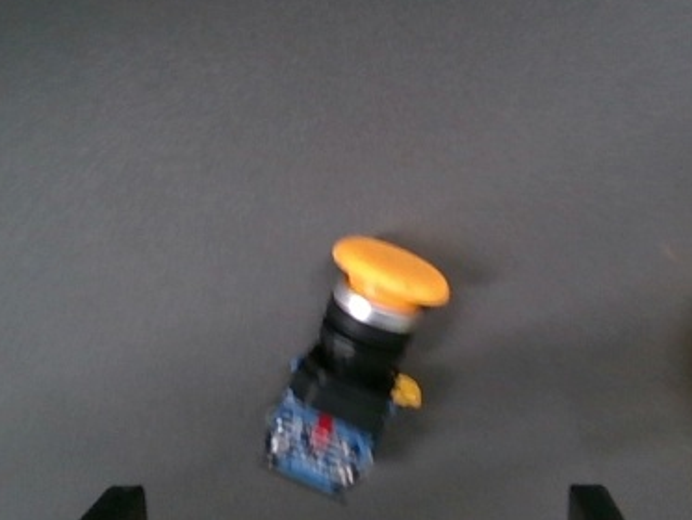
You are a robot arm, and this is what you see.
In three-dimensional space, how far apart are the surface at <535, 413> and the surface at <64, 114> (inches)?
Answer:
Around 8 in
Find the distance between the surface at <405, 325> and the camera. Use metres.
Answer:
Around 0.23 m
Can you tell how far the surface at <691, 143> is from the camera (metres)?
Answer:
Around 0.23 m
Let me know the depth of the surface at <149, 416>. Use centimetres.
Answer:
Around 27 cm
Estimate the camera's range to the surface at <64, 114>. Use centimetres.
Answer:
Around 26 cm
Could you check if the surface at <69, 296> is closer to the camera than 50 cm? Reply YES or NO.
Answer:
YES
